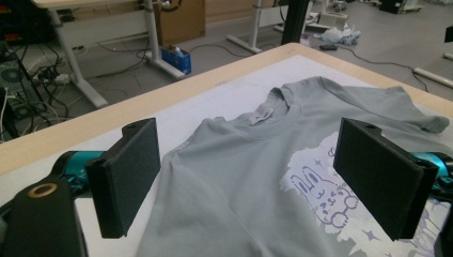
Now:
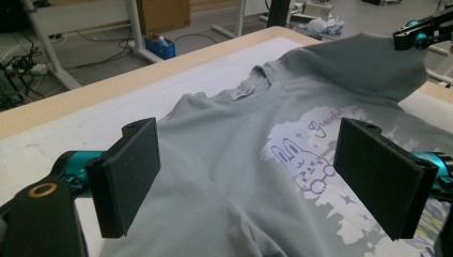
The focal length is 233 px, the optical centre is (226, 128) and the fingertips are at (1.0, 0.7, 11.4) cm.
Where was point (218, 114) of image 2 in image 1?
[237, 139]
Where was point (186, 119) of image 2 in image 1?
[206, 145]
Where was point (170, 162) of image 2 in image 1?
[191, 190]
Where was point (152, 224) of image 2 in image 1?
[174, 255]
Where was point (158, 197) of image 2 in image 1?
[180, 228]
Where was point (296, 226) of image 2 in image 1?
out of view
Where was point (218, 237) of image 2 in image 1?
out of view
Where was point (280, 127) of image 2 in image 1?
[299, 155]
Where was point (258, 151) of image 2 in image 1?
[277, 180]
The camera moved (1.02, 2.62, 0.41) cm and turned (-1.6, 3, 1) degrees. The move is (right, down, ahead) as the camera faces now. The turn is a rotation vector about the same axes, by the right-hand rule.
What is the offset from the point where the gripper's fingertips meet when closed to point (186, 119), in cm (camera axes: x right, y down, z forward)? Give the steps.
In image 1: (206, 145)
Lens distortion: small
Corrected for the turn = (206, 145) rotated by (1.6, -3, -1) degrees = (194, 139)
Parallax in y = 139 − 119 = 20 px
Pixels from centre = 139 − 128 = 11 px
Depth = (focal length × move down − pixels from centre × move ahead) / parallax = (233 × 2.62 − 11 × 0.41) / 20 = (610.46 − 4.51) / 20 = 605.95 / 20 = 30.3 cm
Right of the camera = (x − centre x) × depth / focal length = (186 − 226) × 30.3 / 233 = -5.2 cm
Down from the camera = (y − centre y) × depth / focal length = (119 − 128) × 30.3 / 233 = -1.2 cm
From the fingertips = (right, down, depth) − fingertips = (-5.2, -1.2, 30.3) − (1.0, 0.7, 11.4) = (-6.2, -1.9, 18.9) cm
Between the fingers? no
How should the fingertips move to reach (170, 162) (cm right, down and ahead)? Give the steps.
In image 1: (191, 190)
Lens distortion: small
Corrected for the turn = (191, 190) rotated by (1.6, -3, -1) degrees = (180, 184)
Parallax in y = 184 − 162 = 22 px
Pixels from centre = 184 − 128 = 56 px
Depth = (focal length × move down − pixels from centre × move ahead) / parallax = (233 × 2.62 − 56 × 0.41) / 22 = (610.46 − 22.96) / 22 = 587.5 / 22 = 26.7 cm
Right of the camera = (x − centre x) × depth / focal length = (170 − 226) × 26.7 / 233 = -6.4 cm
Down from the camera = (y − centre y) × depth / focal length = (162 − 128) × 26.7 / 233 = 3.9 cm
From the fingertips = (right, down, depth) − fingertips = (-6.4, 3.9, 26.7) − (1.0, 0.7, 11.4) = (-7.4, 3.2, 15.3) cm
Between the fingers? no
